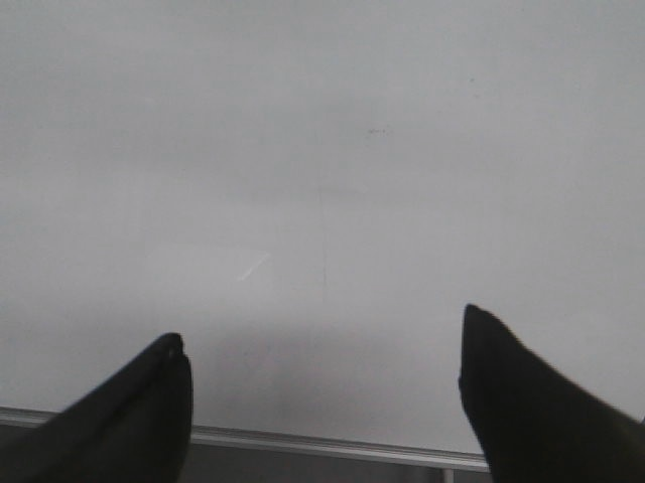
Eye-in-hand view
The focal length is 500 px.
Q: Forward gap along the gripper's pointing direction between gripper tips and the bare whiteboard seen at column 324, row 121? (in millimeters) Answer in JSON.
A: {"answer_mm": 172}
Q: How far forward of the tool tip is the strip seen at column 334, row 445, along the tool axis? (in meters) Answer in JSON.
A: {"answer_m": 0.206}
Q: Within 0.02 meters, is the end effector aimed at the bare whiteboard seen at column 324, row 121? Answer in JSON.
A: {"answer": false}
